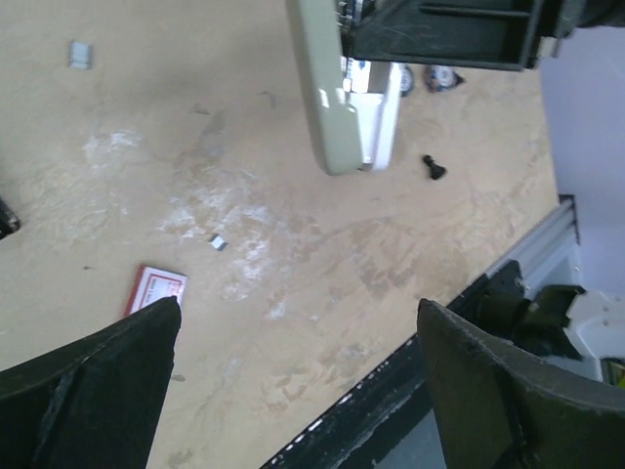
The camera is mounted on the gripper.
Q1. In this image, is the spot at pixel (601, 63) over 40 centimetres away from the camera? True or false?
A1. True

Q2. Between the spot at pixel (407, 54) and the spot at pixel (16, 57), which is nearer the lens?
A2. The spot at pixel (407, 54)

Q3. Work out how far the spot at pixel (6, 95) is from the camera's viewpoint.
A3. 29.1 centimetres

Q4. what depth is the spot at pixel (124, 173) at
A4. 33.7 centimetres

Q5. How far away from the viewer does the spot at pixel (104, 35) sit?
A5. 32.1 centimetres

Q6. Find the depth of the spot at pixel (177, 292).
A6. 35.4 centimetres

